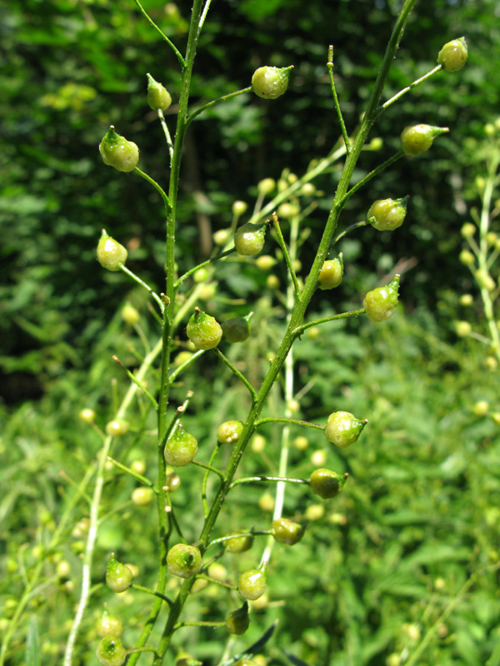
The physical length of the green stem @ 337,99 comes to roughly 0.018 meters.
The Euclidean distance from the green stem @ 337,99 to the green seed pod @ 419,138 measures 0.015 meters.
